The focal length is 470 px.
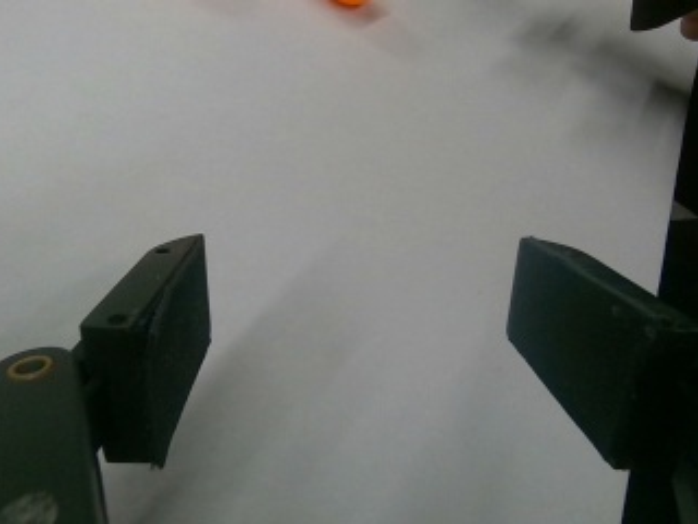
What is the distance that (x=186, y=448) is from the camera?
0.377 feet

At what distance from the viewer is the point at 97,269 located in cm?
13.3

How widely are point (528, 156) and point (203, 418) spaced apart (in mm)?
203

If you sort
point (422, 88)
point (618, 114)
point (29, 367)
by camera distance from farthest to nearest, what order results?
point (618, 114) > point (422, 88) > point (29, 367)

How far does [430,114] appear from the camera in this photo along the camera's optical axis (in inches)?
9.31

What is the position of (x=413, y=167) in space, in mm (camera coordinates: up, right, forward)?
(41, 28, 209)

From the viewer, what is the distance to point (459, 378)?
15.6 cm

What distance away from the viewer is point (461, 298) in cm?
17.6

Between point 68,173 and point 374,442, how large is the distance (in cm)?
12.8

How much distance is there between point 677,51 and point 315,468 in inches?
17.31

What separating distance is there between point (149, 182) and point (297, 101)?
3.17 inches

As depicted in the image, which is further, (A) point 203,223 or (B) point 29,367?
(A) point 203,223

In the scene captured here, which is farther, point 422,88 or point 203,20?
point 422,88

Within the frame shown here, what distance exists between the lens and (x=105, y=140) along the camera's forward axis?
160 mm

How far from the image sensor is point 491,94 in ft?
0.88

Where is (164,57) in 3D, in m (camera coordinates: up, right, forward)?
(0.087, -0.078, 0.193)

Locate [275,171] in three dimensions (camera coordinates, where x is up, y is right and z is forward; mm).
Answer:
(35, -28, 179)

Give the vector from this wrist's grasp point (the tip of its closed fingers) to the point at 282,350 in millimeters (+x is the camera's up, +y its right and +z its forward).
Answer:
(-20, -21, 26)

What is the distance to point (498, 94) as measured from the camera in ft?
0.89

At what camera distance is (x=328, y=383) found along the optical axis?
138mm

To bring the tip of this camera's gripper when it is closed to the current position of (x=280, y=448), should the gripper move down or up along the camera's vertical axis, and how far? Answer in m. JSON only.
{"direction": "down", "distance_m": 0.043}

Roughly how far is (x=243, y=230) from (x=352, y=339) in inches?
2.03

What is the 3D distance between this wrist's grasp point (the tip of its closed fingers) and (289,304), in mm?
41

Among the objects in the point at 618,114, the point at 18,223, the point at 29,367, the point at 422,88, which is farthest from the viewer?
the point at 618,114

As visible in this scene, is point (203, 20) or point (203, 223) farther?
point (203, 20)

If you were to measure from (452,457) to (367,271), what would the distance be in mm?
64

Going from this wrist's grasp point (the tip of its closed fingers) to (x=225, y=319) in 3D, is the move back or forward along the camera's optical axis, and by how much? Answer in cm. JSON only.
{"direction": "forward", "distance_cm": 2.5}
